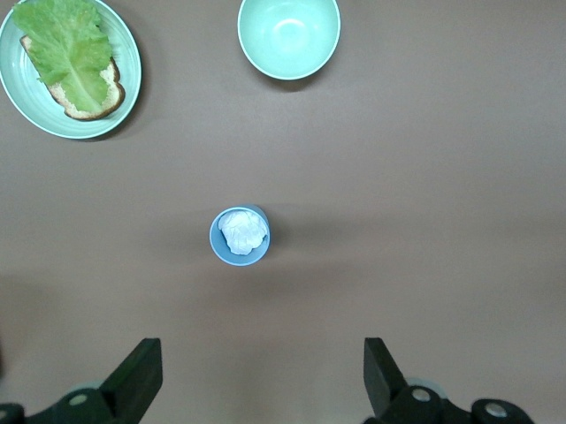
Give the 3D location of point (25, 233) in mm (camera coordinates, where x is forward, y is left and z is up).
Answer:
(547, 420, -29)

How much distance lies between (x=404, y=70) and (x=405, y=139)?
0.101 metres

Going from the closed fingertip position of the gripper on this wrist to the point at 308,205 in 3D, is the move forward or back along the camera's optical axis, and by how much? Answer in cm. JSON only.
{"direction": "forward", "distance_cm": 37.9}

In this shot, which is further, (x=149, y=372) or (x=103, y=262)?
(x=103, y=262)

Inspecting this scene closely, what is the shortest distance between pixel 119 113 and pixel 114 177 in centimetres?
9.9

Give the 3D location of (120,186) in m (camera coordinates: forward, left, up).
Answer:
(0.535, 0.259, 0.046)

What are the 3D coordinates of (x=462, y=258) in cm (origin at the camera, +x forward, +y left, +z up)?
(56.2, -29.1, -7.0)

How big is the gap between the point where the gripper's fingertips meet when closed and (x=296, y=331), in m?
0.441

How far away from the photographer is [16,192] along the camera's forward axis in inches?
21.04

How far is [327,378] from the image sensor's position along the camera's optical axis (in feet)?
1.970

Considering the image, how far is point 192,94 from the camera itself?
51.1cm

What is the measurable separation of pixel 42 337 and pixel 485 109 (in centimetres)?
81.3

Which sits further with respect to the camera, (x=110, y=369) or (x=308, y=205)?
(x=110, y=369)

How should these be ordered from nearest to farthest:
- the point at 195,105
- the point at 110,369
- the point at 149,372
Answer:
the point at 149,372 < the point at 195,105 < the point at 110,369

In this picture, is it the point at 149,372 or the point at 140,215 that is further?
the point at 140,215

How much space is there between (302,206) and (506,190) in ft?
1.067

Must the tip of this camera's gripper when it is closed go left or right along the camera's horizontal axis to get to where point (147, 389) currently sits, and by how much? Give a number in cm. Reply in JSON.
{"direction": "left", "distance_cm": 4.5}

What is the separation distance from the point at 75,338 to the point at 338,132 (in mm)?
559

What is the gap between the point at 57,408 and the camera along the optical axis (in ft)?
0.330

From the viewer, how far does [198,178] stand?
53.4 cm

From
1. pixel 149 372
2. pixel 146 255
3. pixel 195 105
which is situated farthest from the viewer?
pixel 146 255

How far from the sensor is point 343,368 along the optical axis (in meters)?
0.597

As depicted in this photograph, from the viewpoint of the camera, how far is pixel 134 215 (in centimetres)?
54.4

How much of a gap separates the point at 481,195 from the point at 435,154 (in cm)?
10.3

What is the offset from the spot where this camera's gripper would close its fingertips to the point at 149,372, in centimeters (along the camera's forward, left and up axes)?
(-2.8, 4.5, -0.1)

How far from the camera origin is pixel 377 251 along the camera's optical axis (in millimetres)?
558

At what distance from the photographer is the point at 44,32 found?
0.466 meters
